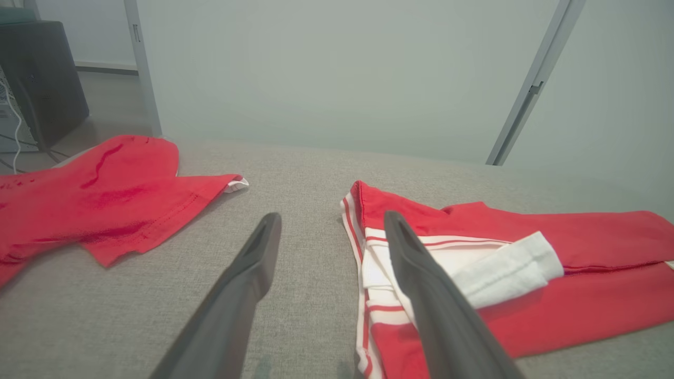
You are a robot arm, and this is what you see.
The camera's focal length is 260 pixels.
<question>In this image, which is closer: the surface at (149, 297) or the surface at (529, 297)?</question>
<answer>The surface at (149, 297).</answer>
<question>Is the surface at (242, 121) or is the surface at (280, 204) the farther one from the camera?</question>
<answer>The surface at (242, 121).</answer>
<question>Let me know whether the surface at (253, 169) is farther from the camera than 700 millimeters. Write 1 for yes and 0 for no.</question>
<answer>0</answer>
